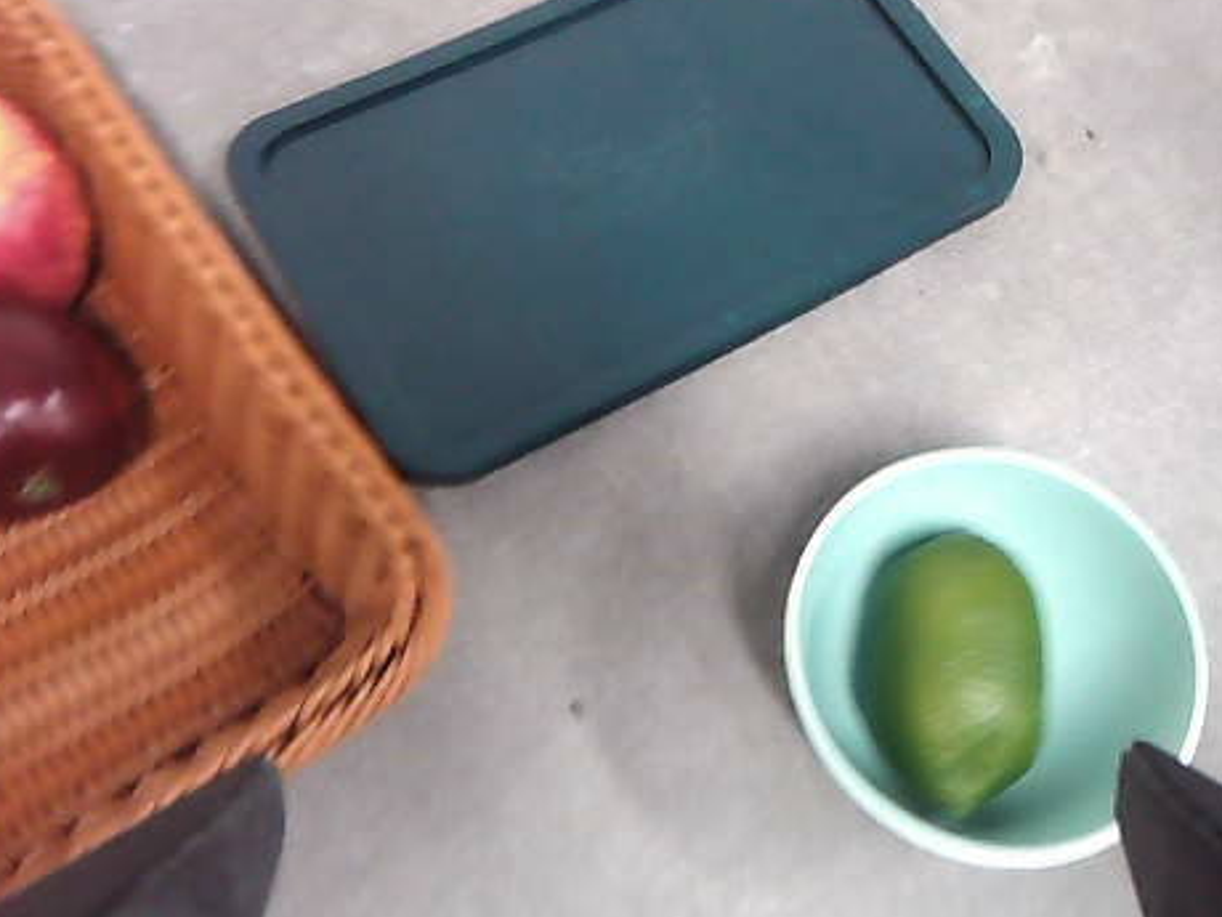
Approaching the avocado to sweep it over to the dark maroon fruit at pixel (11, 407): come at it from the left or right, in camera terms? right
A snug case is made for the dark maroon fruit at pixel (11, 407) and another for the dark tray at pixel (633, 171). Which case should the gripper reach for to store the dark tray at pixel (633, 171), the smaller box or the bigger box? the bigger box
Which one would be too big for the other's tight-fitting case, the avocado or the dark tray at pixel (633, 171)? the dark tray
